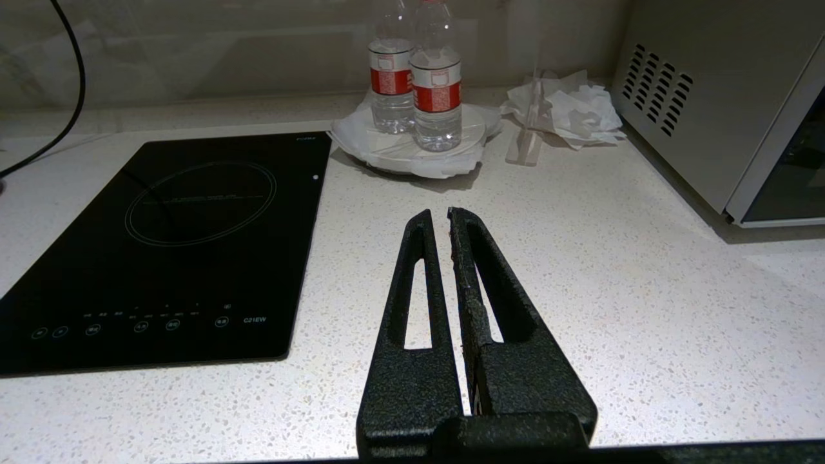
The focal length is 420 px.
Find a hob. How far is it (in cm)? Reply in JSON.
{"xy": [167, 251], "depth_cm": 48.2}
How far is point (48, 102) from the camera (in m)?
0.71
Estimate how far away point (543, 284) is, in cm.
43.2
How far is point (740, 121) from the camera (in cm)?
44.4
